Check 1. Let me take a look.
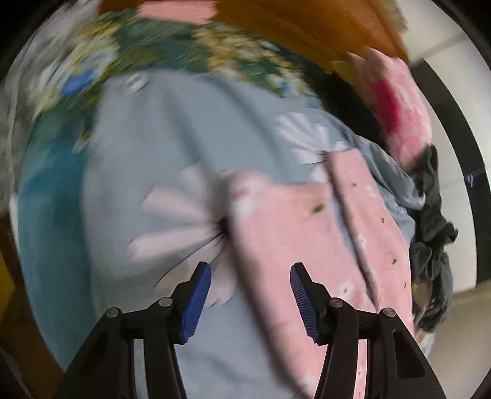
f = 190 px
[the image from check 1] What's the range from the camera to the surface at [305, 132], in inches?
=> 11.4 in or so.
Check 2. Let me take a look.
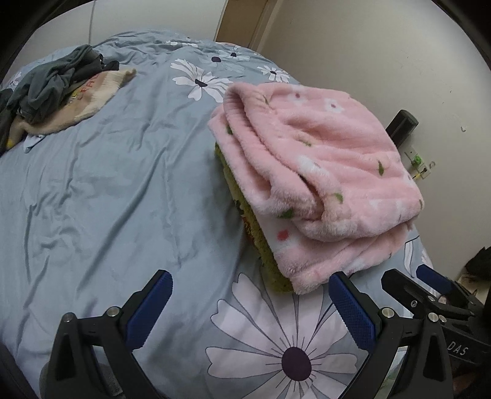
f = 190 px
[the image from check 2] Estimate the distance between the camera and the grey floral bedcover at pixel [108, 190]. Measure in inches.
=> About 7.9 in.
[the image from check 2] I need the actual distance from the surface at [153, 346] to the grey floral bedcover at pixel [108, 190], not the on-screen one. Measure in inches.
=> Around 7.8 in.
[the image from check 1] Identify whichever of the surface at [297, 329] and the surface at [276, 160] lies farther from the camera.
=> I think the surface at [276, 160].
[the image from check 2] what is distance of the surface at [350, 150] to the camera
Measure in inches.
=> It's 6.7 in away.
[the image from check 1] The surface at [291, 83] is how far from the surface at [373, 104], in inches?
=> Looks like 10.7 in.
